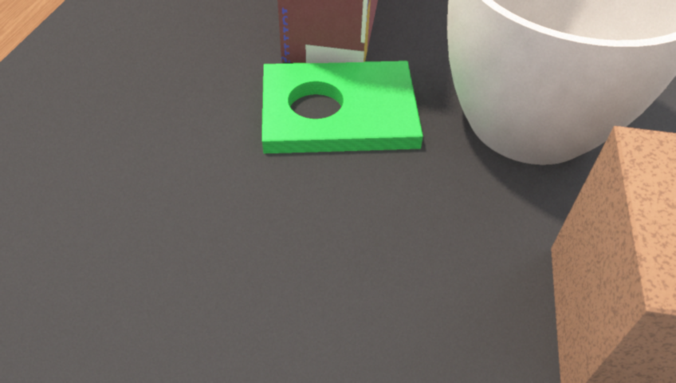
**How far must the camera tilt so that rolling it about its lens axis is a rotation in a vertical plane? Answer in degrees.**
51

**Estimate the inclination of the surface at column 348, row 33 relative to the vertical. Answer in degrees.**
0

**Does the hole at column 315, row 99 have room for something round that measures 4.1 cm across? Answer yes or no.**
no

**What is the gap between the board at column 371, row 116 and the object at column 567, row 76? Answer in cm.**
1.9

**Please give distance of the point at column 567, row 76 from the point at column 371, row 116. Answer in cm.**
9.0

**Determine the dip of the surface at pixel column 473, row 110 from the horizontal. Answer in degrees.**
71

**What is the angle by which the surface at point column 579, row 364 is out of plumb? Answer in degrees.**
0

